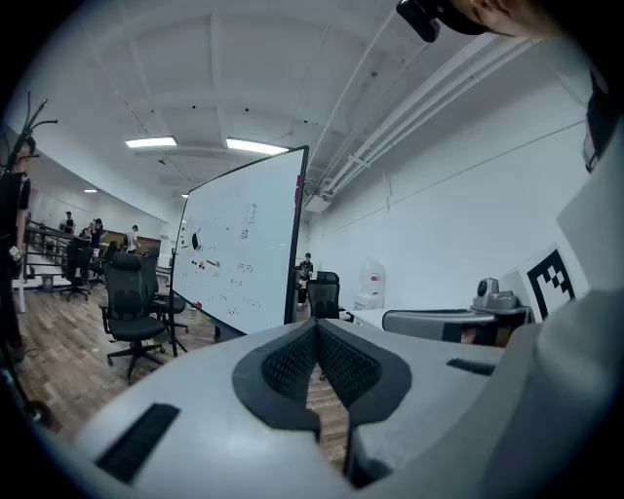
Is the spot at pixel 224,294 nearer than 110 centimetres to the camera or not?
Yes
Where in the image do you see any board, and how far from the camera (in cm)?
244,252, 63 centimetres
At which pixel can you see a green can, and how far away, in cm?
I can't spot any green can.
